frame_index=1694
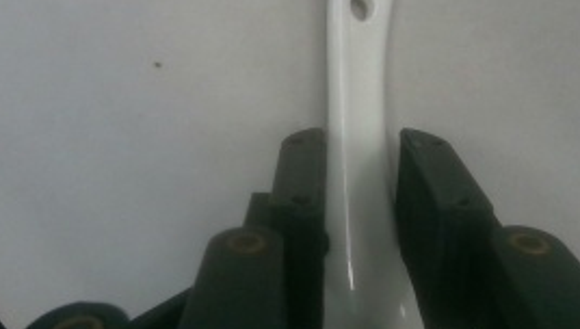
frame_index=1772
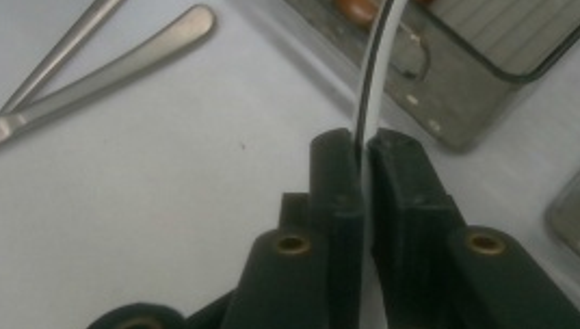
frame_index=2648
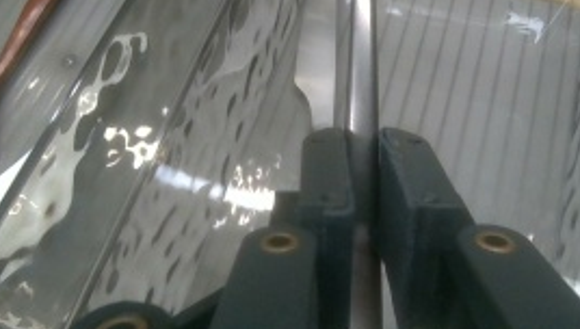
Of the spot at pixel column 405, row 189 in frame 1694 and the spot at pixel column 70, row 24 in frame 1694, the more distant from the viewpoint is the spot at pixel column 70, row 24 in frame 1694.
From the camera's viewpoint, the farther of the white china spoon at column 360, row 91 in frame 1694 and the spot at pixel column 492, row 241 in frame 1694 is the white china spoon at column 360, row 91 in frame 1694.
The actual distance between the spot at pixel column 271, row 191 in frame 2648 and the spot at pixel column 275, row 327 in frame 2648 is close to 171 mm.
